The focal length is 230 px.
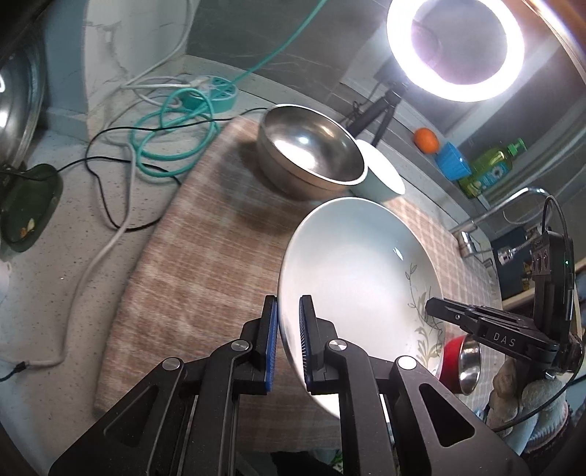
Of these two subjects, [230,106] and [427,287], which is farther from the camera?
[230,106]

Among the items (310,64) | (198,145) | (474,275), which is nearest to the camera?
(198,145)

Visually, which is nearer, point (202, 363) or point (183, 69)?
point (202, 363)

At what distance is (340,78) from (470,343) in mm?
570

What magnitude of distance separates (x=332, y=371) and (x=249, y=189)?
233 mm

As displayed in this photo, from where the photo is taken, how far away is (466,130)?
1.502 ft

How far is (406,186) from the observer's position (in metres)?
0.52

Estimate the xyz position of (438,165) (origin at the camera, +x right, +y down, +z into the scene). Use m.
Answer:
(0.420, -0.219, 0.504)

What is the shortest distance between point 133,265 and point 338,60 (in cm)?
49.2

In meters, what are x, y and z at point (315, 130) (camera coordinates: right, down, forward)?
(0.037, -0.162, 0.292)

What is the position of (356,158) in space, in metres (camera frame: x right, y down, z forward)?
(0.092, -0.116, 0.284)

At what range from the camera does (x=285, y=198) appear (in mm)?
282

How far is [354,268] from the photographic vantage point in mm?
179

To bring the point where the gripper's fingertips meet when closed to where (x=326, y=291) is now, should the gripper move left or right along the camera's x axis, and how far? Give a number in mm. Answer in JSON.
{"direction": "right", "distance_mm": 28}

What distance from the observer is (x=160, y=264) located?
18.9 centimetres

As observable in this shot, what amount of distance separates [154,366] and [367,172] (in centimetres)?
33.4

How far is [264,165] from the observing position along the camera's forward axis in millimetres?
243

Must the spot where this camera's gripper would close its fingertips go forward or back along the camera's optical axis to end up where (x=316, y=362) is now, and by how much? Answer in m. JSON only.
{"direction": "back", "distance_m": 0.059}

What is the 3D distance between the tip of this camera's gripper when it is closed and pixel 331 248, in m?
0.06

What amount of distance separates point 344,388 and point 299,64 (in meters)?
0.51

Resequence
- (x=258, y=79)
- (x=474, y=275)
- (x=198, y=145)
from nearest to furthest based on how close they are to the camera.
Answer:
(x=198, y=145) < (x=258, y=79) < (x=474, y=275)

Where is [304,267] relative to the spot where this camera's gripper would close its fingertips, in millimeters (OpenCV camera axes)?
(11, -19, 22)

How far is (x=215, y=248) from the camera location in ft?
0.72

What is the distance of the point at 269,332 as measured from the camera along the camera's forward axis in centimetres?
8.6

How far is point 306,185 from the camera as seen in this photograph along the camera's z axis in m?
0.23

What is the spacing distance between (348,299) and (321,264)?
3.6 centimetres

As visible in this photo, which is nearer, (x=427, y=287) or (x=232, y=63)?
(x=427, y=287)
